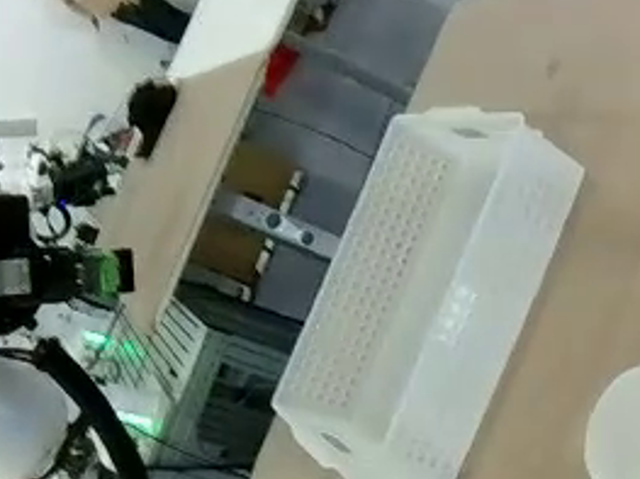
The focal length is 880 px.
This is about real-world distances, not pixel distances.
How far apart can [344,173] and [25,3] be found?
1746 millimetres

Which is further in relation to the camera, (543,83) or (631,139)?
(543,83)

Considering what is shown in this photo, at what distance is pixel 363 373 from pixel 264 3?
1.319 meters

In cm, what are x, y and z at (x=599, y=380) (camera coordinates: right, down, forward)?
(17.6, 8.8, 53.1)

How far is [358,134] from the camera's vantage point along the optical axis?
135.77 inches

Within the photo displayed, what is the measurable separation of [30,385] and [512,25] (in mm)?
538

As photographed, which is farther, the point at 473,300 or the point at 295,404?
the point at 295,404

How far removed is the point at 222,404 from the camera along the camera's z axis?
2.612m

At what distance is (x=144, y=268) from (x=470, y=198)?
131.6 centimetres

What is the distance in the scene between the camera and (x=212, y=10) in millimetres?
2472

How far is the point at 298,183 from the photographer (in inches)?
140.35

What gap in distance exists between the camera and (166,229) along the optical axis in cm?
192.2

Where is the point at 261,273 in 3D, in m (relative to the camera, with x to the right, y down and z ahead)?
(-0.265, 0.154, 3.999)

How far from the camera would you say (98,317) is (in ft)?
8.631

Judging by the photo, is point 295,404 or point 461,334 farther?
point 295,404

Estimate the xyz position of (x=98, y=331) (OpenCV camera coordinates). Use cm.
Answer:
(-66.9, 27.7, 259.8)

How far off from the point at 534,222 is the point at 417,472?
196 mm

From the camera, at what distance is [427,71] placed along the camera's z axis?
3.092 ft

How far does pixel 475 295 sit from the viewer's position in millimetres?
602

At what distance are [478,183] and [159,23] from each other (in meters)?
3.455

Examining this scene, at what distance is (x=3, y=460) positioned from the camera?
64.2 cm
